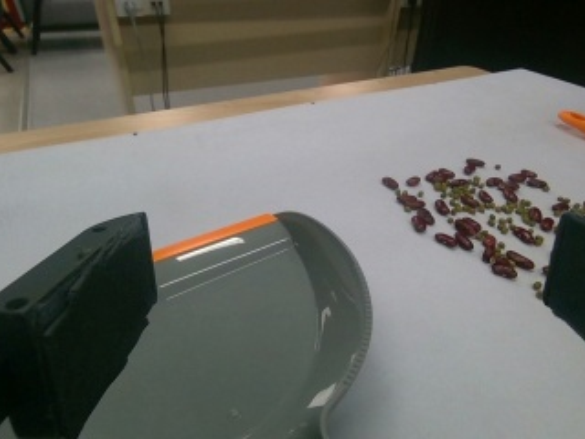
> Which has more distance from the camera: the spot at pixel x=202, y=295 or the spot at pixel x=512, y=134? Answer in JSON.
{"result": "spot at pixel x=512, y=134"}
> Is there a grey dustpan in view? Answer in JSON.
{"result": true}
> Tell me the distance from the camera to the spot at pixel x=41, y=121. In cm, please. Answer in JSON.
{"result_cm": 210.0}
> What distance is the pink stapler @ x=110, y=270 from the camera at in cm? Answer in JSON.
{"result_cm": null}
